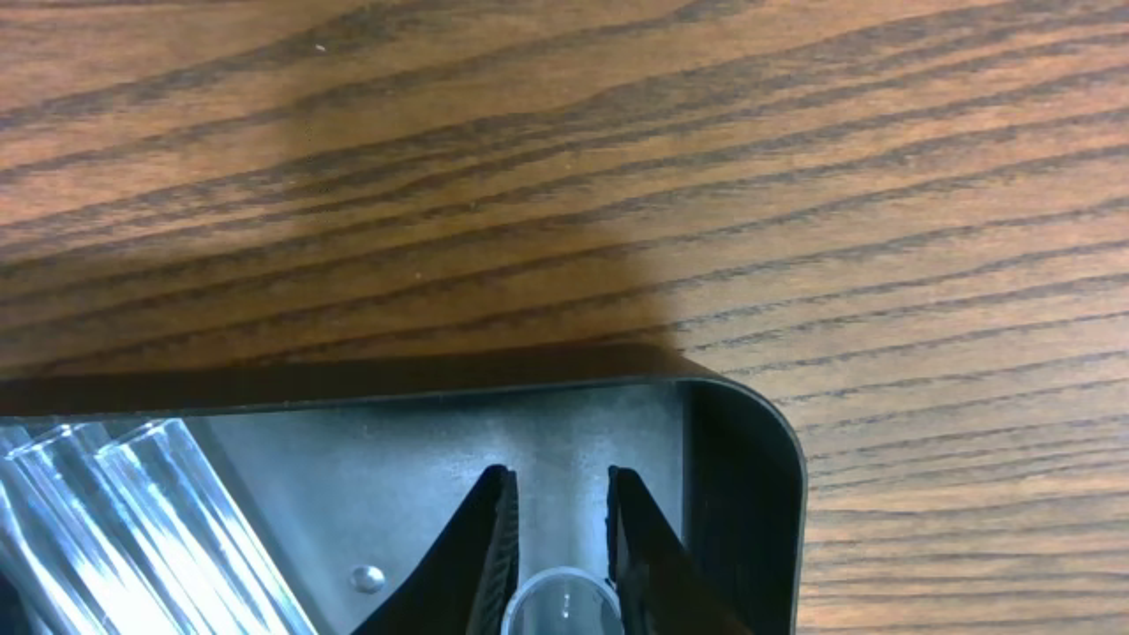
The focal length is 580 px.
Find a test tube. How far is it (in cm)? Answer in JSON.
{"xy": [154, 464], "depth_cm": 13.2}
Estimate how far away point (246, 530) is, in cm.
14.1
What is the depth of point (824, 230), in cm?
13.7
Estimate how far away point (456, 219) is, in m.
0.13
